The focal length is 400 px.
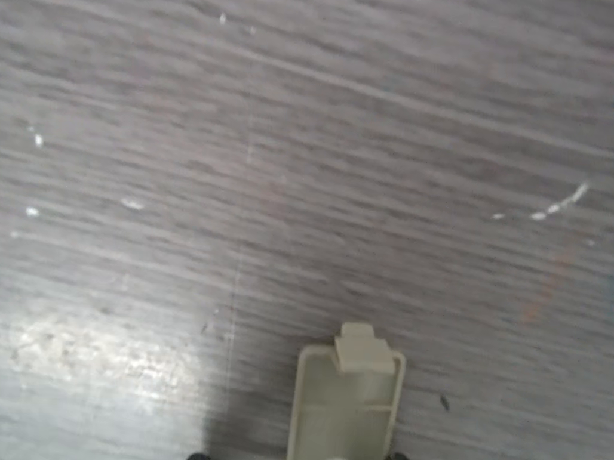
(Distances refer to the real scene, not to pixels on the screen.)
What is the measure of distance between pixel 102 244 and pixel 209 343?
3.1 centimetres

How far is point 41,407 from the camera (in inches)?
3.74

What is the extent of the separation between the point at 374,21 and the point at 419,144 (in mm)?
24

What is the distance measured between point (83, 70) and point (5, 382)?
0.234ft

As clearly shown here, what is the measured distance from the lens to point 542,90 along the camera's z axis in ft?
0.264

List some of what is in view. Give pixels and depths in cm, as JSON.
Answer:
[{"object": "cover plate", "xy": [342, 459], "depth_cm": 9.4}]

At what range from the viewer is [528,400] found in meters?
0.095

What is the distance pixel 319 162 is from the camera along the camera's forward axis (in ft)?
0.273

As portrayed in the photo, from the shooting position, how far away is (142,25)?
0.078m

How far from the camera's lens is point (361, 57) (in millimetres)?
79

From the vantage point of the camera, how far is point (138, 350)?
92 millimetres

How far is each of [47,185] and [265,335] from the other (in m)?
0.055

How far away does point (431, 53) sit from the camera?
7.9cm

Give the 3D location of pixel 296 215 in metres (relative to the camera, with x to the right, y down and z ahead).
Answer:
(-0.003, -0.003, 0.085)

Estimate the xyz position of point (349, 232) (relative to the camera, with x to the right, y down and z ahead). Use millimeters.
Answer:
(9, 1, 86)
